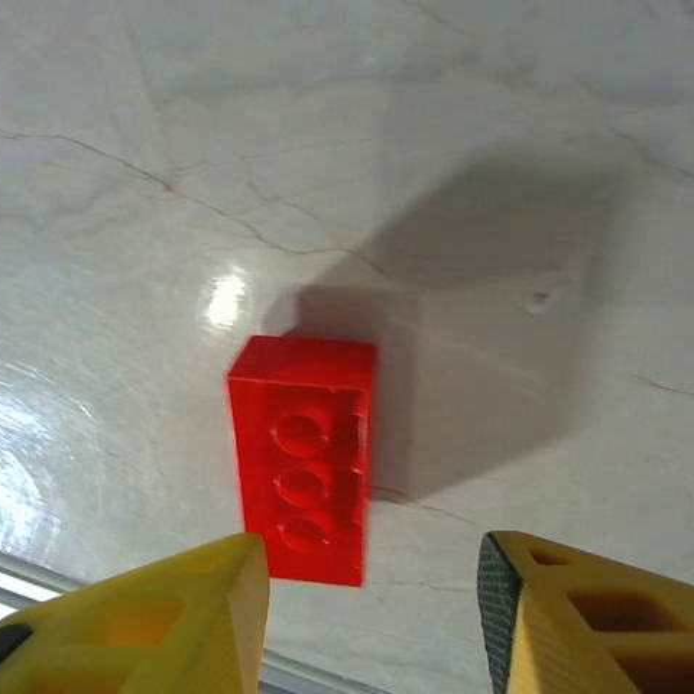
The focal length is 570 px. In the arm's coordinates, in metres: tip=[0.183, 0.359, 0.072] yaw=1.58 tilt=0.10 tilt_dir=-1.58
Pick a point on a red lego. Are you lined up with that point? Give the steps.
Red lego: pixel (300, 389)
Spot straight below the gripper: (393, 384)
Offset right in the picture ~ -0.019 m
Offset up in the picture ~ 0.010 m
Picture right, in the arm's axes = (cos(yaw), sin(yaw)) = (cos(1.58), sin(1.58)) = (-0.009, 1.000)
Picture up, in the arm's axes = (-sin(yaw), cos(yaw)) = (-1.000, -0.009)
Move = offset right * picture right + offset up * picture up = -0.019 * (-0.009, 1.000) + 0.010 * (-1.000, -0.009) = (-0.010, -0.019) m
Target = tip + move = (0.183, 0.359) + (-0.010, -0.019) = (0.173, 0.340) m
Length of the move = sqrt((-0.010)**2 + (-0.019)**2) = 0.021 m
Lined up (within 0.02 m)? 0.021 >= 0.02, so no
